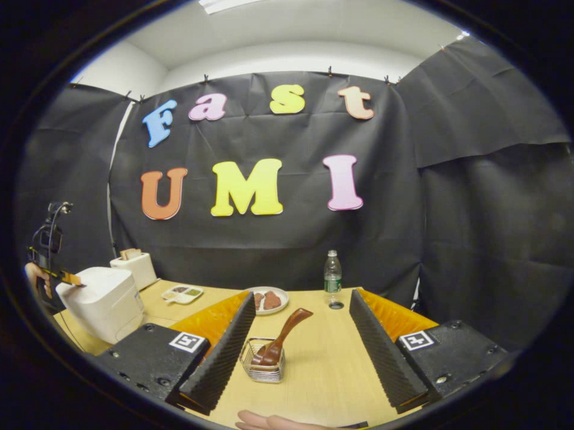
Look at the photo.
> what is distance between point (327, 128) and point (351, 190)
[A] 38.8 centimetres
[B] 26.3 centimetres
A
> Which would the camera see as farther away: point (219, 323) or point (357, 187)?
[A] point (357, 187)
[B] point (219, 323)
A
> Distance of point (327, 128) from the lens?
[A] 151.7 centimetres
[B] 86.1 centimetres
[C] 48.8 centimetres
B
> Depth of point (351, 190) from the viewer?
[A] 83.0 centimetres
[B] 54.2 centimetres
[C] 127.2 centimetres
[D] 194.9 centimetres
A
> Compute the depth of point (287, 151) in camera coordinates.
[A] 88.8 centimetres
[B] 42.9 centimetres
A
> I need to know if point (194, 258) is closer than 50 centimetres to the camera.
[A] Yes
[B] No
B
